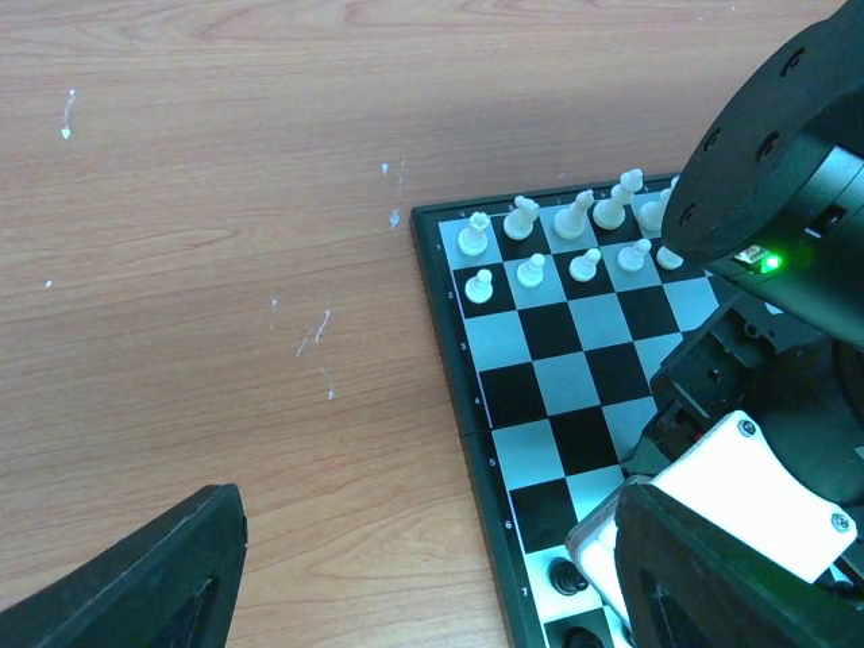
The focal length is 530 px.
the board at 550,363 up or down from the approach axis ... down
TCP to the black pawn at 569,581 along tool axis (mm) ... 107
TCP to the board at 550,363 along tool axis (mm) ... 189
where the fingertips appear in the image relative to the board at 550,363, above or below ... below
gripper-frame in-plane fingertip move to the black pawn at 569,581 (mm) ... right 67; down 147
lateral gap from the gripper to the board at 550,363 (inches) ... right 2.6
